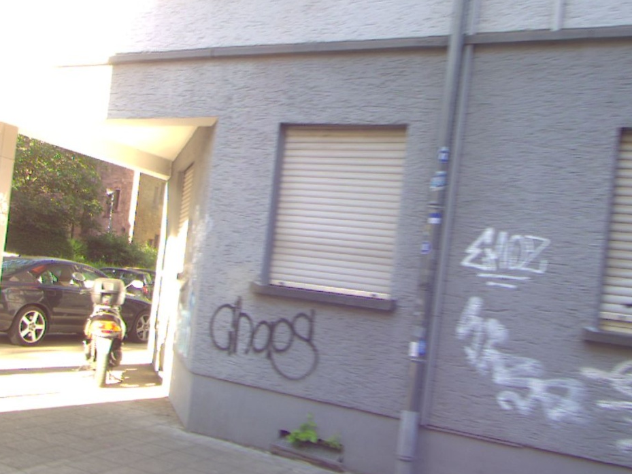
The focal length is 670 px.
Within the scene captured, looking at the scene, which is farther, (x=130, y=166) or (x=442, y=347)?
(x=130, y=166)

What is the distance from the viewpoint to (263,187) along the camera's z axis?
19.4 feet

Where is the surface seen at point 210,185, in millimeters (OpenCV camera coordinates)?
(-973, -449, 6250)

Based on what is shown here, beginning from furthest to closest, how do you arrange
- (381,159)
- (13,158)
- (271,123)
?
(13,158) > (271,123) > (381,159)

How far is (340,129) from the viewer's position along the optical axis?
572 centimetres

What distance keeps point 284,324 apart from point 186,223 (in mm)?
3390

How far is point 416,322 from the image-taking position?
5.14m

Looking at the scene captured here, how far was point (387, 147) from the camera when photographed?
553 cm

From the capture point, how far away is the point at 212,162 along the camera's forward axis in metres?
6.26

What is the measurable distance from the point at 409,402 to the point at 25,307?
25.4ft

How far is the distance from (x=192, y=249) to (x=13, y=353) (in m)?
4.57

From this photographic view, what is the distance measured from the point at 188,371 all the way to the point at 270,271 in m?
1.35

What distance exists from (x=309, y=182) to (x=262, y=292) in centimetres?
99

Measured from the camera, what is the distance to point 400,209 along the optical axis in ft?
17.8

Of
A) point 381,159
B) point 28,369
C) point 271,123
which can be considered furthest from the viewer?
point 28,369

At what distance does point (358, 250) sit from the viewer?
553 centimetres

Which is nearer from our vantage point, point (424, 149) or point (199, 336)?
point (424, 149)

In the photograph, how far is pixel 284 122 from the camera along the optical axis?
5.88 metres

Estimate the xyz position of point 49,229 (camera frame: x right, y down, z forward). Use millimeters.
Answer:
(-11681, -284, 29609)

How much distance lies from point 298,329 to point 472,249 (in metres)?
1.57

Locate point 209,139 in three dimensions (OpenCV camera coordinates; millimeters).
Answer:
(-1060, -926, 6759)

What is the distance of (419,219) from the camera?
206 inches

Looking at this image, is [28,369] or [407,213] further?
[28,369]
